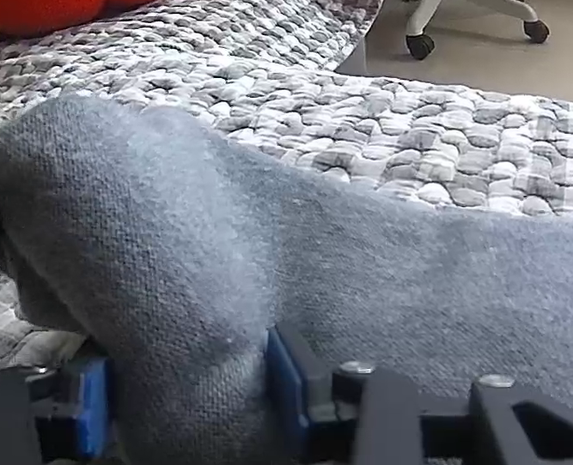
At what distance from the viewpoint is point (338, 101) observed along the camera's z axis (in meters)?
0.363

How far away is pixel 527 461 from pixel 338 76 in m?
0.343

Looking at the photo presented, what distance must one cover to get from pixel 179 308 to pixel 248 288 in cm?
2.1

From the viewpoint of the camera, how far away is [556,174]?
0.276 m

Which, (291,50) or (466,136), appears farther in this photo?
(291,50)

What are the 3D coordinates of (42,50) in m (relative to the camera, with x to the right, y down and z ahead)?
(-0.237, -0.179, 0.576)

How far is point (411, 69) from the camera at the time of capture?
1.412 meters

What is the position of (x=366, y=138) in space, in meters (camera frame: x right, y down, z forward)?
(0.041, -0.048, 0.324)

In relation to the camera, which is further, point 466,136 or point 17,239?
point 466,136

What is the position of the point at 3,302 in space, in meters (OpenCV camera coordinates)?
(-0.115, 0.030, 0.243)

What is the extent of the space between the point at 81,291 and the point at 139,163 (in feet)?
0.103

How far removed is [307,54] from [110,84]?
0.929ft

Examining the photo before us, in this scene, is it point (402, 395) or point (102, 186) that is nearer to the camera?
point (402, 395)

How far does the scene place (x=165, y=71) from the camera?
41.4 centimetres

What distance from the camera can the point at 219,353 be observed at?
0.121 m

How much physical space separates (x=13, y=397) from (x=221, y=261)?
0.060m

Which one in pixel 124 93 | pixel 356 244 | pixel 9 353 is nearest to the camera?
pixel 356 244

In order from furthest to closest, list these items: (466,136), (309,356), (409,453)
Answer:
1. (466,136)
2. (309,356)
3. (409,453)

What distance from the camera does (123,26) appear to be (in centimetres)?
58.2

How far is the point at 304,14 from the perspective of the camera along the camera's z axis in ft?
2.291

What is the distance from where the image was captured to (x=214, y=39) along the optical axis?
0.589 meters

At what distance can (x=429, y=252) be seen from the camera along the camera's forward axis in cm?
18.3

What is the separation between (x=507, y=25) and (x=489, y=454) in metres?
1.734
